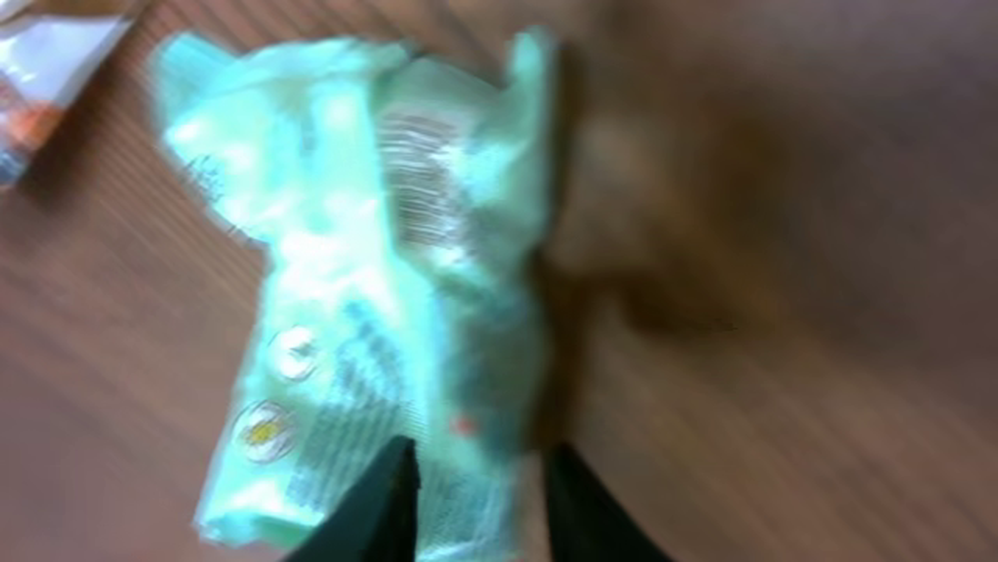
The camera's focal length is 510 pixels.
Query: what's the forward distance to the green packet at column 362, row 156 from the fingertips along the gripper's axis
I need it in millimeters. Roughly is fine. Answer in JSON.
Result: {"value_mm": 22}
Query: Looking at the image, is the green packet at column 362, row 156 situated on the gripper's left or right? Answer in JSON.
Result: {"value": "left"}
